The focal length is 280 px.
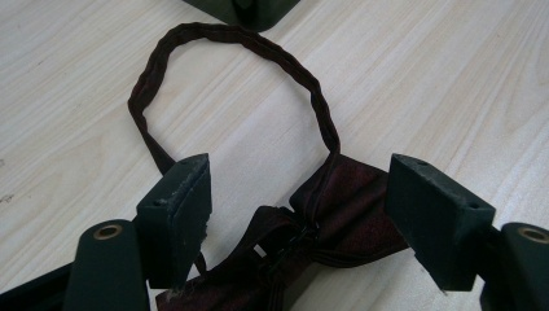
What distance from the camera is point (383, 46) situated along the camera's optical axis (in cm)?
18.1

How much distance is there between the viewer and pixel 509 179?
5.46 inches

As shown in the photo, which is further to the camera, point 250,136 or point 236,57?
point 236,57

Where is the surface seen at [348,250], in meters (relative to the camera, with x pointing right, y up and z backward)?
(0.031, -0.040, -0.119)

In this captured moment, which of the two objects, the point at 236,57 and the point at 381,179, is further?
the point at 236,57

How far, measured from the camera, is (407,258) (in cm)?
12.9

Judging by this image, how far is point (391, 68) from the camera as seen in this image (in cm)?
17.3

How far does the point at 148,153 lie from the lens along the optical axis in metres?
0.164

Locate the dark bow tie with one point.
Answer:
(337, 220)

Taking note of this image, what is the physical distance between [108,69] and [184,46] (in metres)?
0.056

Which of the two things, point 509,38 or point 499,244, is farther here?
point 509,38

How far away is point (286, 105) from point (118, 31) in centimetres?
14.5

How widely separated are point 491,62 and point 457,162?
73mm

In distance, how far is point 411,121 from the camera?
0.515ft

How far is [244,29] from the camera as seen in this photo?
0.625ft

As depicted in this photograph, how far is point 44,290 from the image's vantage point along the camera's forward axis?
2.32 inches

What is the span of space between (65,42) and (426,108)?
0.257m

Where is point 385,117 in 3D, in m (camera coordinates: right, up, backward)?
(0.063, 0.022, -0.160)
